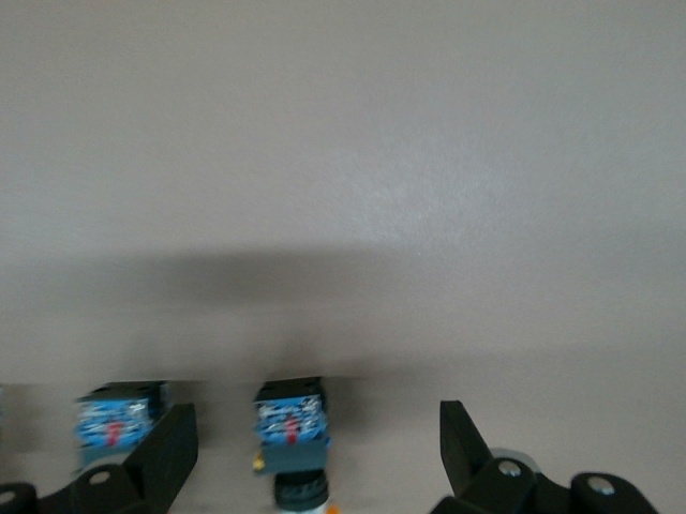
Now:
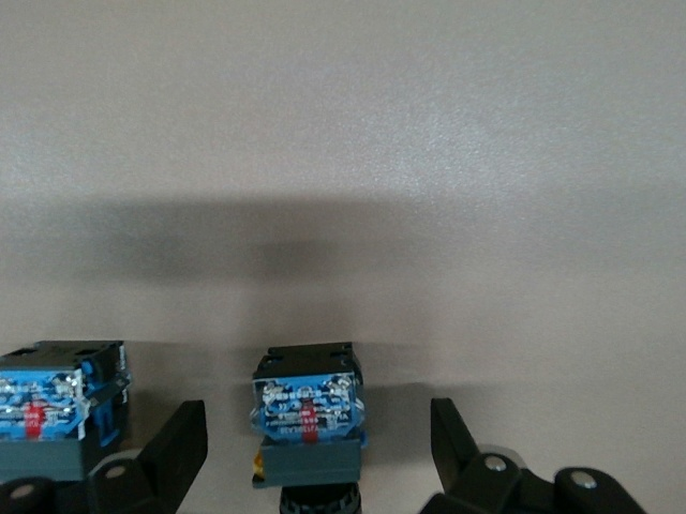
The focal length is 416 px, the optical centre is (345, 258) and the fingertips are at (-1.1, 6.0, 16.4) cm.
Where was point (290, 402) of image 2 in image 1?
[277, 416]
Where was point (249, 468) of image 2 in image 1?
[253, 462]
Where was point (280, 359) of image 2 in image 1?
[271, 389]
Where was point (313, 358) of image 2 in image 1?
[293, 387]
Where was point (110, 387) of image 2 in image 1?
[159, 411]
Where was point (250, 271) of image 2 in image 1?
[257, 313]
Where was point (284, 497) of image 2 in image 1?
[277, 480]
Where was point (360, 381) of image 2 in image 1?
[323, 401]
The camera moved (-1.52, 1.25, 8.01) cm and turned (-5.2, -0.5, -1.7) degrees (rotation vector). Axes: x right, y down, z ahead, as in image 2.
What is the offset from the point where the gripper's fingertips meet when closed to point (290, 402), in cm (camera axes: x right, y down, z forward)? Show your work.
In image 1: (277, 416)
Lens distortion: small
Corrected for the turn = (277, 416) rotated by (5.2, 0.5, 1.7) degrees = (279, 372)
Parallax in y = 372 - 402 = -30 px
Pixels from centre = 372 - 258 = 114 px
Depth = (focal length · move down - pixels from centre · move ahead) / parallax = (416 · 1.25 - 114 · 8.01) / (-30) = (520 - 913.14) / (-30) = -393.14 / (-30) = 13.1 cm
Right of the camera = (x - centre x) · depth / focal length = (290 - 345) · 13.1 / 416 = -1.7 cm
Down from the camera = (y - centre y) · depth / focal length = (402 - 258) · 13.1 / 416 = 4.5 cm
Offset = (right, down, depth) - fingertips = (-1.7, 4.5, 13.1) - (-1.1, 6.0, 16.4) = (-0.6, -1.5, -3.3) cm
Is that point where the fingertips would close? maybe
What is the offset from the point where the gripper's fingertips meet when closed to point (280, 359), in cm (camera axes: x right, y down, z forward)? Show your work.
In image 1: (271, 389)
Lens distortion: small, but there's too little parallax to triangulate reliably
Depth ≈ 15.1 cm
Right of the camera = (x - centre x) · depth / focal length = (280 - 345) · 15.1 / 416 = -2.4 cm
Down from the camera = (y - centre y) · depth / focal length = (359 - 258) · 15.1 / 416 = 3.7 cm
Offset = (right, down, depth) - fingertips = (-2.4, 3.7, 15.1) - (-1.1, 6.0, 16.4) = (-1.3, -2.3, -1.3) cm
Is that point where the fingertips would close? no
